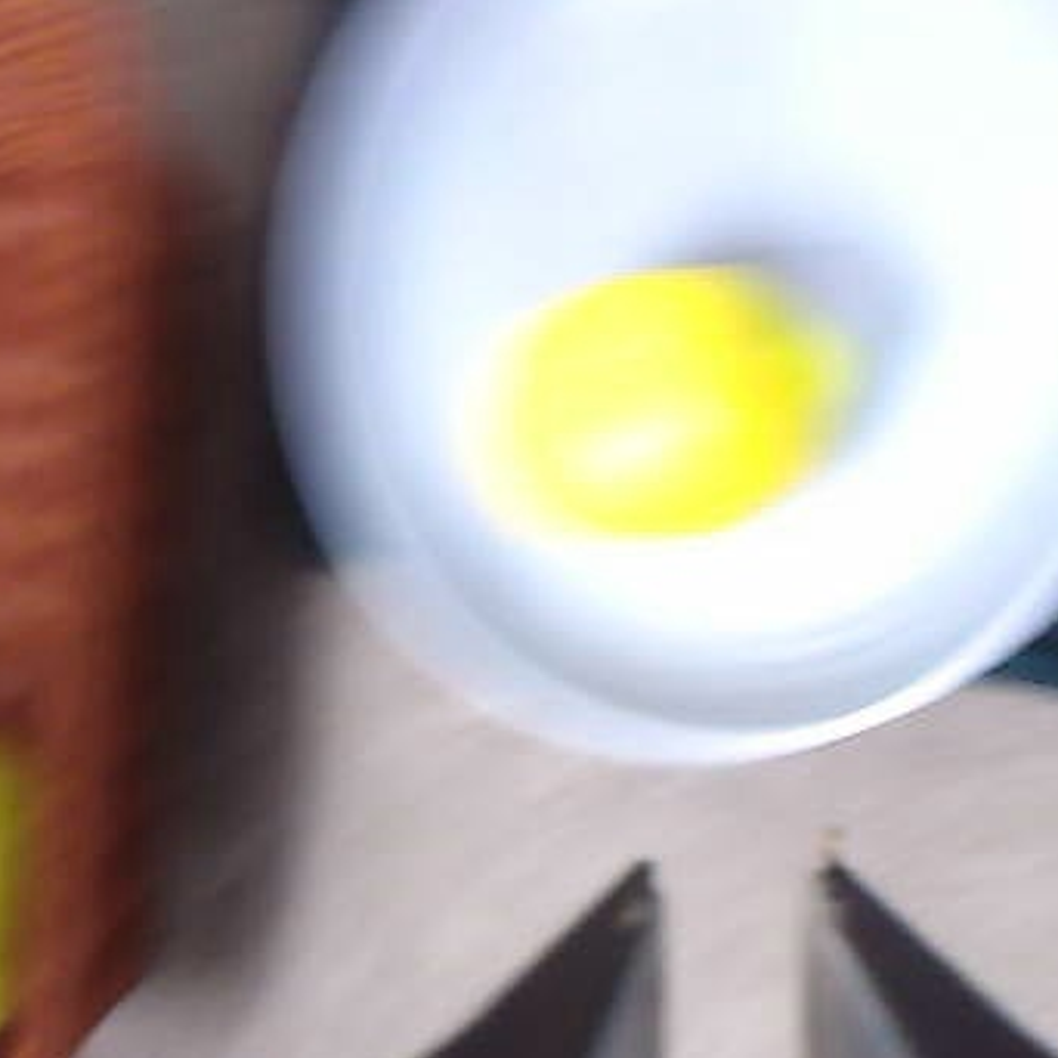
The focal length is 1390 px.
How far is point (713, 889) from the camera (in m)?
0.321
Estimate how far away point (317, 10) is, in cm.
36.3
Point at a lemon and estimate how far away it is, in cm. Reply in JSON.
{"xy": [666, 397], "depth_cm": 25.8}
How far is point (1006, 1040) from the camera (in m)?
0.095
